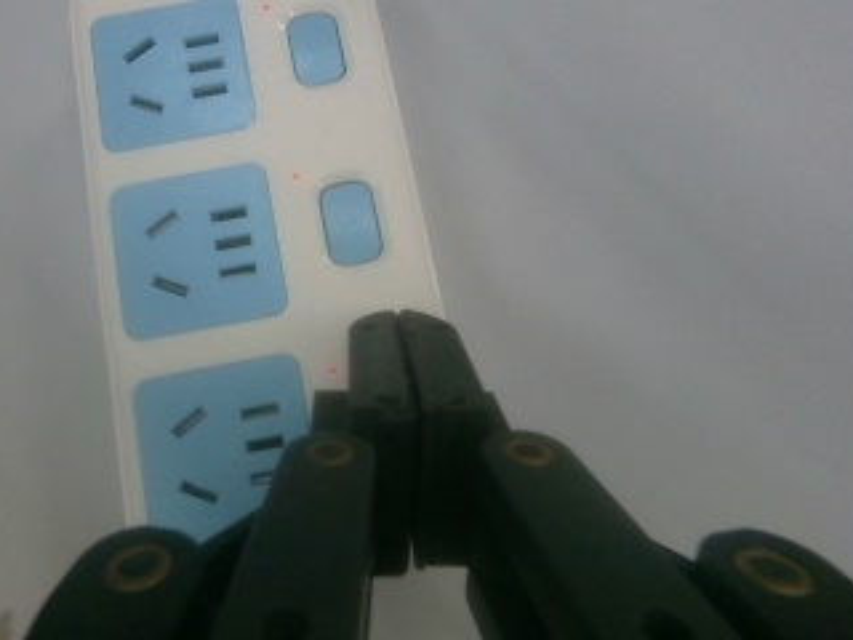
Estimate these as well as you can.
<question>Tell me how wide the blue switch at (x=353, y=233) is.</question>
<answer>0.4 inches</answer>
<question>How long is the blue switch at (x=353, y=233), measured along its longest visible side?</question>
<answer>0.7 inches</answer>
